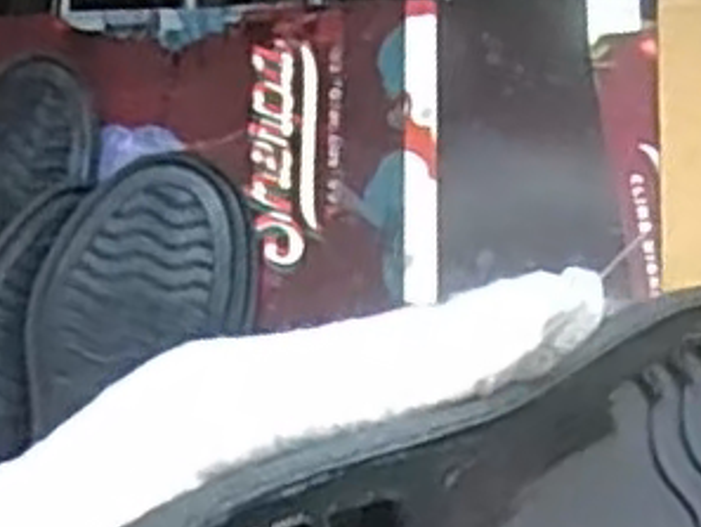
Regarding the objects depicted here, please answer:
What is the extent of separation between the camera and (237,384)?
21.8 centimetres

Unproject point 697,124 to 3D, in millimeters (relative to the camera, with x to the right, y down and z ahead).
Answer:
(153, -61, 580)

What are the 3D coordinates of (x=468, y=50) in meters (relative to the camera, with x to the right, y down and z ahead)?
(0.055, -0.097, 0.619)

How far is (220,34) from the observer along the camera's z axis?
25.24 inches

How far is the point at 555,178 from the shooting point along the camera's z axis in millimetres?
588

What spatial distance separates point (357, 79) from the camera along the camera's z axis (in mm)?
620

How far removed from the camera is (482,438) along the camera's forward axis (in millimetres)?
217

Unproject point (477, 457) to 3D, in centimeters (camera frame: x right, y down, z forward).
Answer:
(2.1, 3.2, 21.7)

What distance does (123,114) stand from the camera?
629 mm

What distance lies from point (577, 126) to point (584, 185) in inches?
1.16

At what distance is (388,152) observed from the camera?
1.991 ft

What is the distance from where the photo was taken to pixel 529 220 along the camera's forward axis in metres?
0.583

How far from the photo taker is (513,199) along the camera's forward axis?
0.589m
